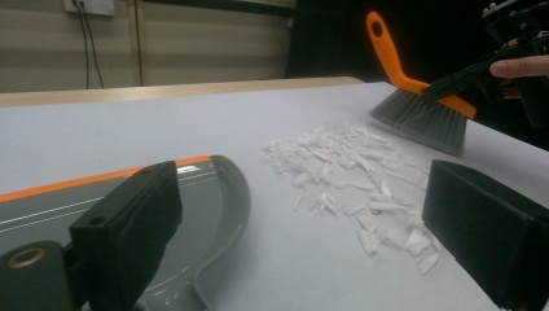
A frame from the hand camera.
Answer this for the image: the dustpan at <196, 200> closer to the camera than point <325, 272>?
no
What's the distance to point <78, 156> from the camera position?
about 27.0 centimeters
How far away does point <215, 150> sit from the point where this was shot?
about 31.7 centimeters
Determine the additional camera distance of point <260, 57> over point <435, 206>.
about 163.5 centimeters
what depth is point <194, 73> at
about 155.9 centimeters
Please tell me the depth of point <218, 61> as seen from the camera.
about 159.2 centimeters
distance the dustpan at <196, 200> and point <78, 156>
about 13.1 centimeters
